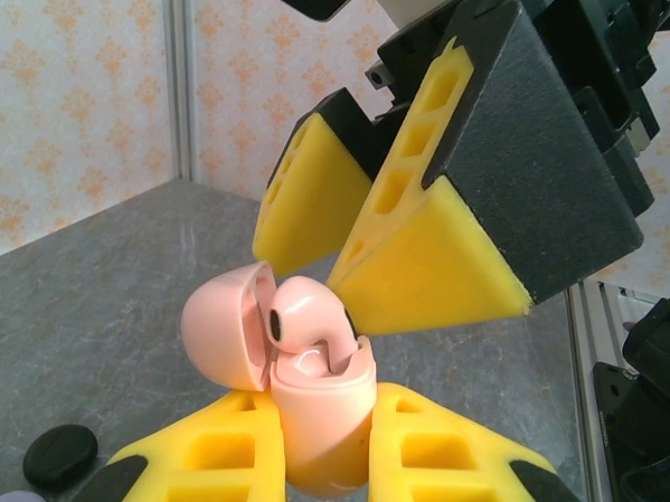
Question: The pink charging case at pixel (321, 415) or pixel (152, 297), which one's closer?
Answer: The pink charging case at pixel (321, 415).

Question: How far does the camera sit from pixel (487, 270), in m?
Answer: 0.084 metres.

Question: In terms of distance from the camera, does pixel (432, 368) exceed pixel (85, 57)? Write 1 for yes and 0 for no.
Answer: 0

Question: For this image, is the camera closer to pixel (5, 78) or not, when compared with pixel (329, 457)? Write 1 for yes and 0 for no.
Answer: 0

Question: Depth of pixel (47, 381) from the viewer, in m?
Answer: 0.399 metres.

